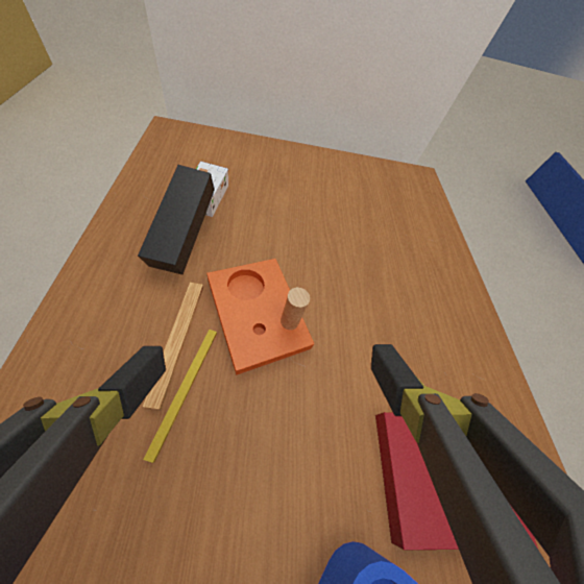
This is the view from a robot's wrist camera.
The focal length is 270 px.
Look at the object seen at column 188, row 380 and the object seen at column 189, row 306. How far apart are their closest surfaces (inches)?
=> Roughly 0.3 in
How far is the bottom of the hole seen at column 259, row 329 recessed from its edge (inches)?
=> Roughly 0.5 in
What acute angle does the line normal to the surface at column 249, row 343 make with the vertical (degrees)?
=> Roughly 0 deg
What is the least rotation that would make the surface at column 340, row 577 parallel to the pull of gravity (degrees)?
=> Roughly 0 deg
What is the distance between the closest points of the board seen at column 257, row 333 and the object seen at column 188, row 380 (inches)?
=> Roughly 0.3 in
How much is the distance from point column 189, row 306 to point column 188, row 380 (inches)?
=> Roughly 3.4 in
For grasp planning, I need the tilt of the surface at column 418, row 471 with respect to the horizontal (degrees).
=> Roughly 0 deg
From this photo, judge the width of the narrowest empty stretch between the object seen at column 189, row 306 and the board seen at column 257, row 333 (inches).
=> Roughly 0.3 in
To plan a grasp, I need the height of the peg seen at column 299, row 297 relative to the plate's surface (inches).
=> Roughly 2.2 in
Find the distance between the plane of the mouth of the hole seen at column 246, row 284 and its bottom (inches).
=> Roughly 0.5 in
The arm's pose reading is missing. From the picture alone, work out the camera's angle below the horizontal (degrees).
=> Roughly 57 deg
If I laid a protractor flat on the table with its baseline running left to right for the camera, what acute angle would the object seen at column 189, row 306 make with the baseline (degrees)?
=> Roughly 84 deg
